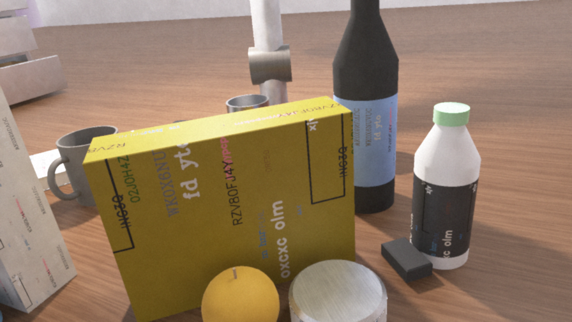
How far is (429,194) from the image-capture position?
1.212ft

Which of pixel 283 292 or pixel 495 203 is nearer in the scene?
pixel 283 292

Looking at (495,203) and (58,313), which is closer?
(58,313)

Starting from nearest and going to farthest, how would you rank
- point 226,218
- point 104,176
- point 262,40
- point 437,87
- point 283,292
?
1. point 104,176
2. point 226,218
3. point 283,292
4. point 262,40
5. point 437,87

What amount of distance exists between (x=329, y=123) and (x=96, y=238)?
353 millimetres

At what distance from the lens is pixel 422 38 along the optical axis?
1627 millimetres

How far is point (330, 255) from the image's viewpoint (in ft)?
1.329

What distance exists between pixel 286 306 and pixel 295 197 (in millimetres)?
106

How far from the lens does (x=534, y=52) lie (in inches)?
47.70

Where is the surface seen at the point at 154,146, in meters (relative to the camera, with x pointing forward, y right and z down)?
(0.313, -0.105, -0.012)

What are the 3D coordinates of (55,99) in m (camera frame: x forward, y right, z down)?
(1.227, -0.725, -0.194)

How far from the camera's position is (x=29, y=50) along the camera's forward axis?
124.7cm

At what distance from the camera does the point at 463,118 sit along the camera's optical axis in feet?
1.128

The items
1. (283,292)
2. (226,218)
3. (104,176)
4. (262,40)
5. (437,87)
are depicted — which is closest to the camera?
(104,176)

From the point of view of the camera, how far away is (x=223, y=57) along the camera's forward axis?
1.630m

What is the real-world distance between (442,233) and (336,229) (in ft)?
0.336

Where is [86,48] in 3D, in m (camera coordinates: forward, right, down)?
(2.331, -1.194, -0.670)

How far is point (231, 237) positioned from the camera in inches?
14.19

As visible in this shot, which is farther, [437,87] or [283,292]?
[437,87]

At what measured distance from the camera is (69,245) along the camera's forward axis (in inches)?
19.57

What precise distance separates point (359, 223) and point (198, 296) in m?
0.213

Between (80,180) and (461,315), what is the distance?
0.516 m

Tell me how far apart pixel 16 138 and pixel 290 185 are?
0.261 meters
